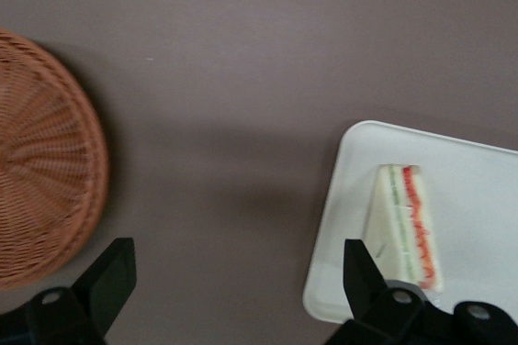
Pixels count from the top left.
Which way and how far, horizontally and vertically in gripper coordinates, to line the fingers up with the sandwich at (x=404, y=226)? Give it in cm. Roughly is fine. To line the gripper up with the sandwich at (x=404, y=226) in its own frame, it should move 16 cm right and 9 cm down.
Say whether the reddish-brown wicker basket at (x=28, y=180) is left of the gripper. Yes
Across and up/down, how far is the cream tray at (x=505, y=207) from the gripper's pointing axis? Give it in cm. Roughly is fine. Aligning the claw with the cream tray at (x=505, y=207) in the gripper's frame takes 31 cm right and 9 cm down.
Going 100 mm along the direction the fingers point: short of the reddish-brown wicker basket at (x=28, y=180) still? Yes
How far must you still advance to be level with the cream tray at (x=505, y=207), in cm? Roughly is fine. 27 cm more.
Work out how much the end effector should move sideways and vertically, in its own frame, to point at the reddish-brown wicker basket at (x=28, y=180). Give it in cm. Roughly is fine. It's 27 cm left and 5 cm down in the gripper's frame.
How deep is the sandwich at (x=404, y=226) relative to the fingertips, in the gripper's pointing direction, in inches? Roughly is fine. 8 in from the fingertips.
